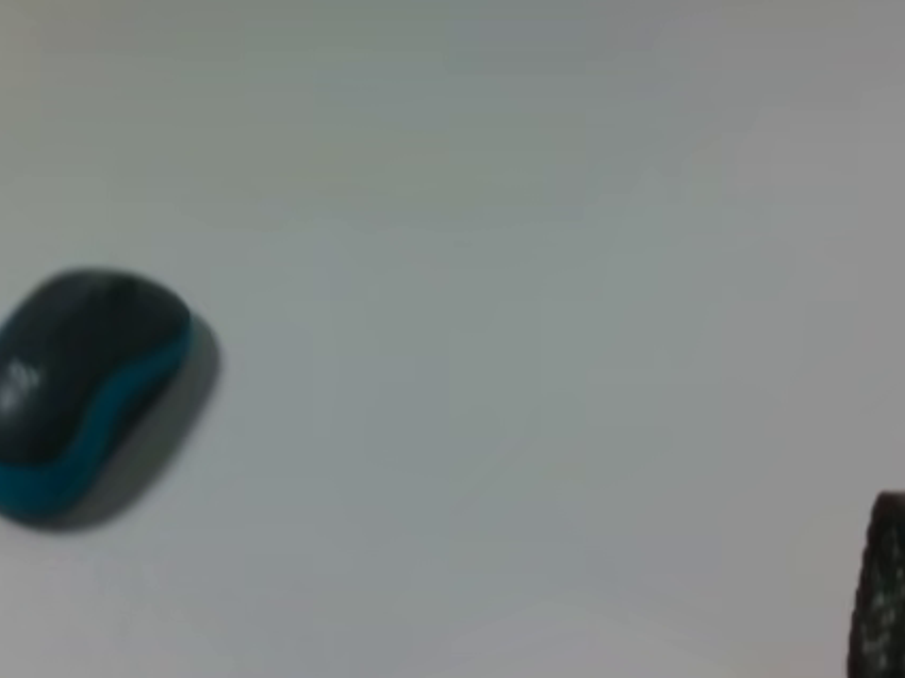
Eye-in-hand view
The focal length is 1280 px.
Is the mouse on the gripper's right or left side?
Left.
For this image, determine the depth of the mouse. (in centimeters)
40.2 cm.
